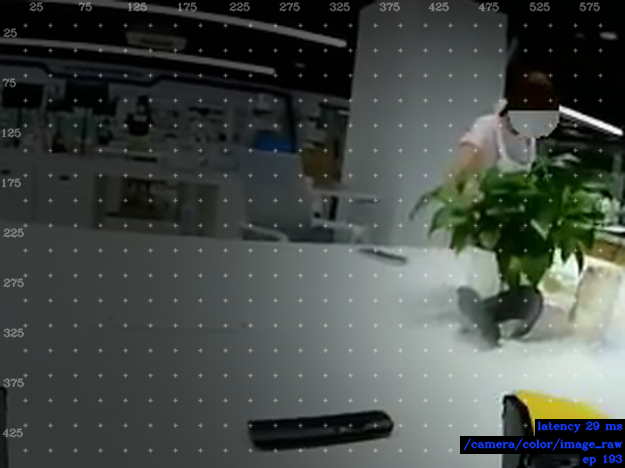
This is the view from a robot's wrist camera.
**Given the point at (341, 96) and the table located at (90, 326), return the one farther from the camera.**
The point at (341, 96).

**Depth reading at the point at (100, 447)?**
0.33 m.

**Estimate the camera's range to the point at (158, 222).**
4.33 m.

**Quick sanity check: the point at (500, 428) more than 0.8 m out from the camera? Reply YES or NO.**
NO.

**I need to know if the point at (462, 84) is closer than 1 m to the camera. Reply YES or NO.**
NO.

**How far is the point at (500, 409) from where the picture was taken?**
0.49 m.

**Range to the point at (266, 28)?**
4.27 m.

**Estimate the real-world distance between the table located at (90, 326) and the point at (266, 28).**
4.34 m.

